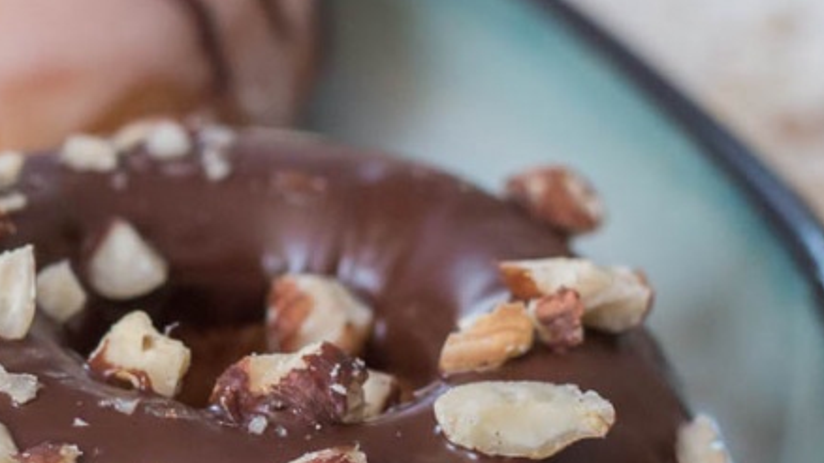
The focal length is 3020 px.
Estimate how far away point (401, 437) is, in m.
0.256
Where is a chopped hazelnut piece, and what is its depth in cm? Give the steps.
Location: (522, 418)
Edge pixels: (437, 418), (614, 418)
Size in pixels = 614 − 437 = 177 px
True size ≈ 1.5 cm
Depth = focal length × true size ÷ size in pixels = 3020 × 1.5 ÷ 177 = 25.6 cm
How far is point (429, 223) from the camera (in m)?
0.287
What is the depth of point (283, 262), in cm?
28.8
